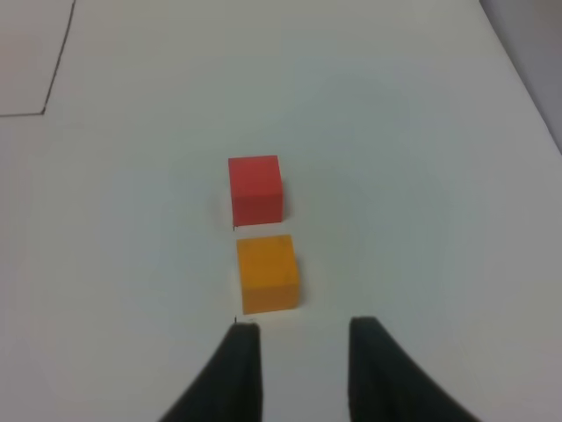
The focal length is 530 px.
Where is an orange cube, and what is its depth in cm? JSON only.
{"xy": [268, 272], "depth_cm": 36.1}
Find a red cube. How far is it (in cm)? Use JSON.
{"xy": [256, 186], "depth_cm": 40.4}
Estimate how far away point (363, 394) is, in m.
0.10
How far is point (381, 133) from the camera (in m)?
0.51
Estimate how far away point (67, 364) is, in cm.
35.3
